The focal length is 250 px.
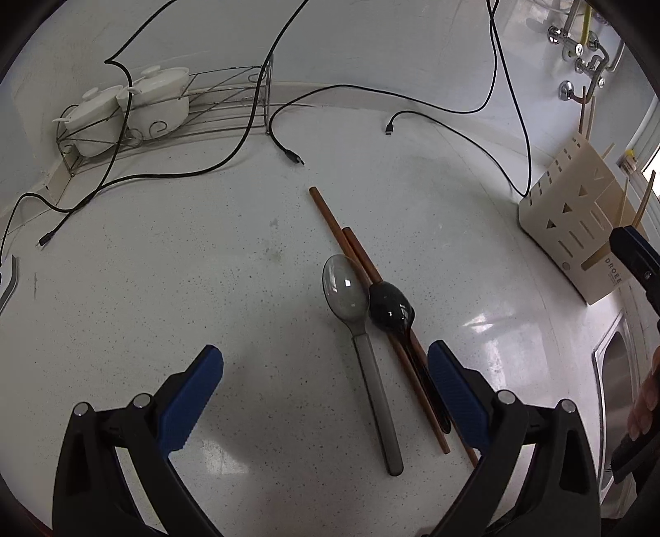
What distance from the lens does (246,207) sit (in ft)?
0.691

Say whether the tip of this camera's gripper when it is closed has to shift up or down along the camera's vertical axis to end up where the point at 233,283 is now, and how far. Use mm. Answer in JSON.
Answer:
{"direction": "up", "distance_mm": 30}

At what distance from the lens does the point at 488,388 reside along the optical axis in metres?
0.067

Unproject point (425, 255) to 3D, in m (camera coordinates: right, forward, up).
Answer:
(0.089, 0.217, 0.020)

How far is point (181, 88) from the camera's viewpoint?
0.658 feet

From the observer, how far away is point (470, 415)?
0.064 metres

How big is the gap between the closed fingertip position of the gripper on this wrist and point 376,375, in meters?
0.053

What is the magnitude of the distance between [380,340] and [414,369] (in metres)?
0.032

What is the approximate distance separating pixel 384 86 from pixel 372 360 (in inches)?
16.10

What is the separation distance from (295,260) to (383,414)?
5.02 inches

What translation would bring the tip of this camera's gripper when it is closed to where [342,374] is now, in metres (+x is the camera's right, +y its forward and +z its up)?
(0.011, 0.027, -0.029)

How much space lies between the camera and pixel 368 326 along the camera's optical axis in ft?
0.577

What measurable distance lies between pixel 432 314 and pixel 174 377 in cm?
18.1

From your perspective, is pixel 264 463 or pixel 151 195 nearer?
pixel 264 463

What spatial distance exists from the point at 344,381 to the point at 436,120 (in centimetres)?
46.9

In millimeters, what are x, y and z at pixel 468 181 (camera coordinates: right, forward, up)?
(199, 298, 133)

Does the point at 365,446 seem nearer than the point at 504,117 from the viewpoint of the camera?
Yes

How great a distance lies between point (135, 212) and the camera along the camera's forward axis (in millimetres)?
191

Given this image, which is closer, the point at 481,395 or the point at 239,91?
the point at 481,395

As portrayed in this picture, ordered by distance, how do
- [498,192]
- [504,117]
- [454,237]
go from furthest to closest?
[504,117] → [498,192] → [454,237]

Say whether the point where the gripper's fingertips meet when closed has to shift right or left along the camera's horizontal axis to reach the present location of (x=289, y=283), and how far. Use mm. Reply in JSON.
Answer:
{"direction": "left", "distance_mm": 27}

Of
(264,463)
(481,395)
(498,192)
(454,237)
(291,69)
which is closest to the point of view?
(481,395)

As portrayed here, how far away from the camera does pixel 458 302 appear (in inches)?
7.81

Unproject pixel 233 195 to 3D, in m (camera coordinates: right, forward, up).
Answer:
(-0.087, 0.215, 0.076)

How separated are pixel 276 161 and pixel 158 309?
186mm

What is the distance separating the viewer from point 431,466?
0.426ft

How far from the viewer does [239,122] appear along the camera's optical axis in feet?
0.907
